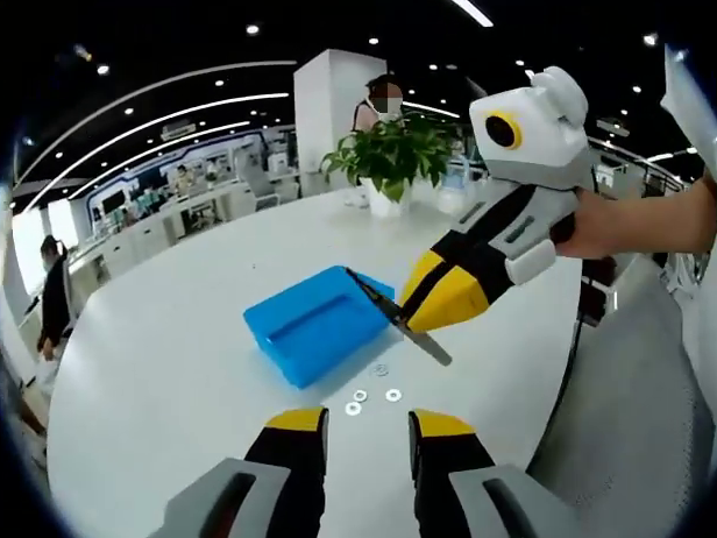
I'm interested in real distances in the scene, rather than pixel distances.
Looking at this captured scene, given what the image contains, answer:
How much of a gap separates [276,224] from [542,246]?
839 millimetres

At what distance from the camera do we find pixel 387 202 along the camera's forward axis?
770 mm

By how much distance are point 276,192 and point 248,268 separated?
2.071 metres

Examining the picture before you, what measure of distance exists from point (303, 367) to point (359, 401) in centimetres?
6.8

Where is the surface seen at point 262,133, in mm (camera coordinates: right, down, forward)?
(-2017, -2857, 4297)

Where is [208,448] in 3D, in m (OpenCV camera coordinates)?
(-0.163, 0.183, 0.171)

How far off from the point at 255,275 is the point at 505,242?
0.489 m

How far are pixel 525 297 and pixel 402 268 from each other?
0.794 ft

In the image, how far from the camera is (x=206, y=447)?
17.2 cm

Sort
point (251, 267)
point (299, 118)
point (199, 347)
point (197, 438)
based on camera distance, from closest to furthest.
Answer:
point (197, 438) < point (199, 347) < point (251, 267) < point (299, 118)

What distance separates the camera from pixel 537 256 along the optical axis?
0.358 ft

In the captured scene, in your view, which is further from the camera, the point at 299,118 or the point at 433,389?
the point at 299,118

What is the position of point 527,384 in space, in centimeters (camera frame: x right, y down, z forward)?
(19.6, 13.1, 21.2)

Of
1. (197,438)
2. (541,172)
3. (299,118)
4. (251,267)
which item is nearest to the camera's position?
(541,172)

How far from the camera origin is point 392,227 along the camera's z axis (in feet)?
2.251

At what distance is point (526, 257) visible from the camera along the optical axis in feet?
0.361

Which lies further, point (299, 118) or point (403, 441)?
point (299, 118)

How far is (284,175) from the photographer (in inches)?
107.90

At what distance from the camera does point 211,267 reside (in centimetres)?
56.7

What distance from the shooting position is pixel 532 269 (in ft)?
0.370

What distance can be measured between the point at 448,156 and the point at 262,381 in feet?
2.458

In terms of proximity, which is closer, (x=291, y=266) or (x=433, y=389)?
(x=433, y=389)

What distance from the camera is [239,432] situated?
0.195 metres
